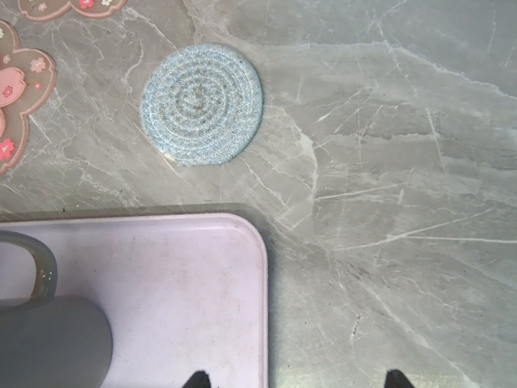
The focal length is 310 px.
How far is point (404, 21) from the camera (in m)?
0.259
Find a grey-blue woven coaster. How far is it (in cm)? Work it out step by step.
Pixel: (202, 104)
Edges: (140, 107), (263, 101)
Span in the image = sqrt((263 - 140)**2 + (107 - 101)**2) = 123 px
Physical span ~ 10.7 cm
Distance from the camera = focal length * physical span / span in the image = 310 * 10.7 / 123 = 27.0 cm
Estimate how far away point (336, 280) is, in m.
0.224
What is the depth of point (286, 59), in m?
0.263
